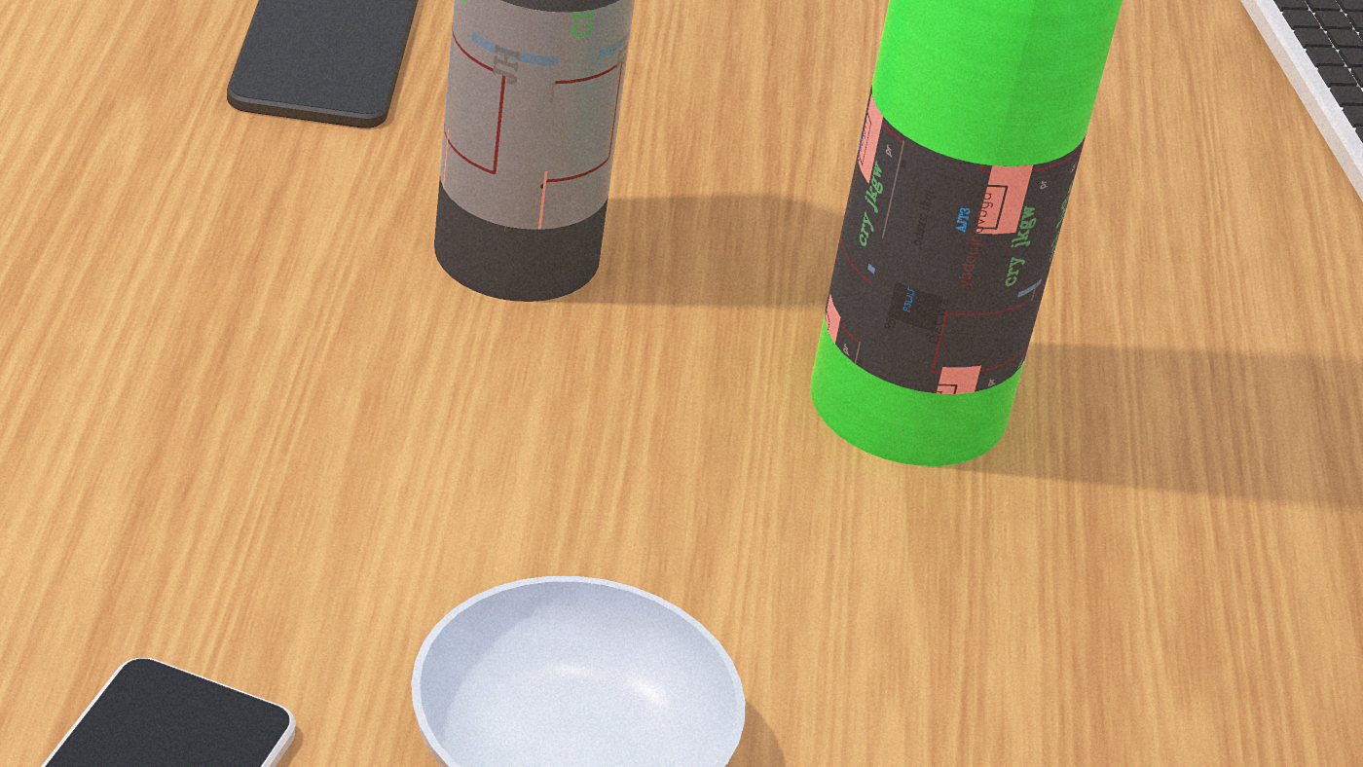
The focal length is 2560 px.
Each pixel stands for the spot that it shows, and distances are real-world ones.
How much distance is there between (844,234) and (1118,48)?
38.2 cm

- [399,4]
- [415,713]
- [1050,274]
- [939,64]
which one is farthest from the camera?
[399,4]

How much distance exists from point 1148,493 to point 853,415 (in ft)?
0.43

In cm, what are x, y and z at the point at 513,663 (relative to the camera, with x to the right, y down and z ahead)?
(-6.3, 10.5, 95.7)

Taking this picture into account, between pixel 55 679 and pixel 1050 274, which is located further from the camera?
pixel 1050 274

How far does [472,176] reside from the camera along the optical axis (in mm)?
1110

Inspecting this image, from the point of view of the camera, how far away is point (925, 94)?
98.6 centimetres

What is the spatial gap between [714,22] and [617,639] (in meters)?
0.48

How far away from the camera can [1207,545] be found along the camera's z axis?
42.27 inches

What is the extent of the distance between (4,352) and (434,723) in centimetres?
28.2

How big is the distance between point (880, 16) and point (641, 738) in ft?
1.84

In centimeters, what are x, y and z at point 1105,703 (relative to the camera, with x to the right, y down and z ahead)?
(16.4, 12.4, 99.3)

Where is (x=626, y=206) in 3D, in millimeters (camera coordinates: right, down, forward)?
(-26, -83, 1210)

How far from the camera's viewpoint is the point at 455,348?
1.11 meters

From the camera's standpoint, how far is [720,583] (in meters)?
1.02

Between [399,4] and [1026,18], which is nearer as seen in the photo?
[1026,18]

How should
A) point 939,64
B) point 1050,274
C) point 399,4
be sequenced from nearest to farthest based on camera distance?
1. point 939,64
2. point 1050,274
3. point 399,4

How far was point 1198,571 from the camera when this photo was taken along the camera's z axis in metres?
1.06

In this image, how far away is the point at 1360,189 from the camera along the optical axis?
4.249ft

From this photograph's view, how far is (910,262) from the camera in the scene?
1.03 meters

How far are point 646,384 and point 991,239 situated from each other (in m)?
0.18

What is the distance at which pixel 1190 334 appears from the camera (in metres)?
1.19
